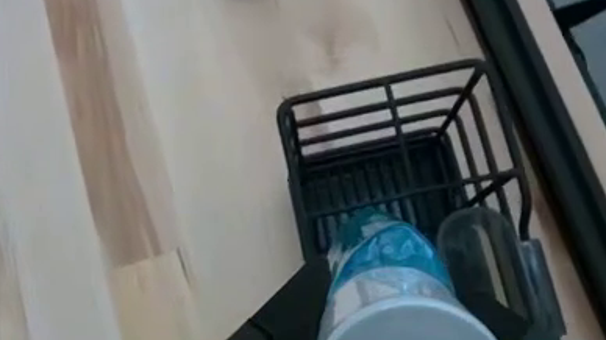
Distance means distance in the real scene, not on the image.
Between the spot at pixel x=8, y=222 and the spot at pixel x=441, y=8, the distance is 261 mm.
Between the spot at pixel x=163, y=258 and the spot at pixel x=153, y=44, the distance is 121 mm.
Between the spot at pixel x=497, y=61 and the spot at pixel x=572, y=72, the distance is 39 mm.
